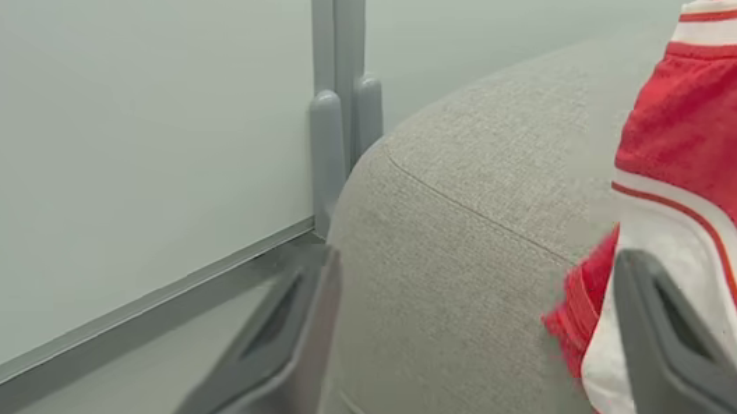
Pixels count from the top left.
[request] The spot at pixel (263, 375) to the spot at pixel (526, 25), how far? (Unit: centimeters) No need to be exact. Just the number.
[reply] 99
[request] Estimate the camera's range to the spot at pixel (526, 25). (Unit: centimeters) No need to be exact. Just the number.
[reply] 99
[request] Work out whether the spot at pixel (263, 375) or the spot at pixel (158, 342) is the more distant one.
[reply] spot at pixel (158, 342)
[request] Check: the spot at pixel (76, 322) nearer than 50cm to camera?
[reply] no
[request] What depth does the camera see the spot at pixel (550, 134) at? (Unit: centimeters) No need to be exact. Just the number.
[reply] 46
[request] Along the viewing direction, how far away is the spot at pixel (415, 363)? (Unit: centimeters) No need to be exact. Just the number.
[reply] 46
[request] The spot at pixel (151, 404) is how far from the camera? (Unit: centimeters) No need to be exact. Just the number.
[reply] 69
